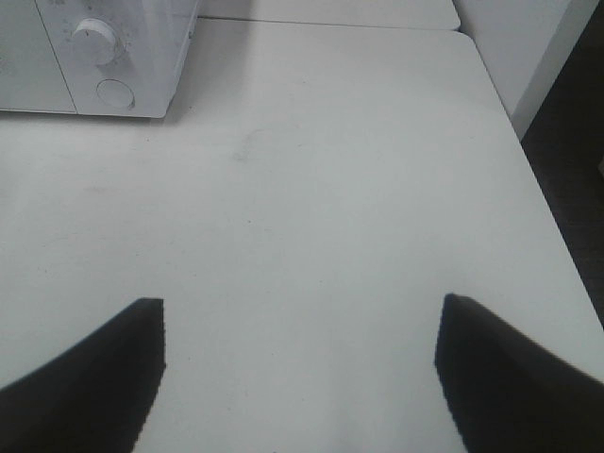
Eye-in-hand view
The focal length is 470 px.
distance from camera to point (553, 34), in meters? Approximately 0.51 meters.
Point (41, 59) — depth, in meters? It's 0.46 meters away.
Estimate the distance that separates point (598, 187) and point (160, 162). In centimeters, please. Straight line: 151 centimeters.
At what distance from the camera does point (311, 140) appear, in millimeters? I'd say 529 millimeters.
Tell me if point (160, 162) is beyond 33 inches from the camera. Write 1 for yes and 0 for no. 0
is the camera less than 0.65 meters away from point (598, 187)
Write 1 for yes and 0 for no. 0
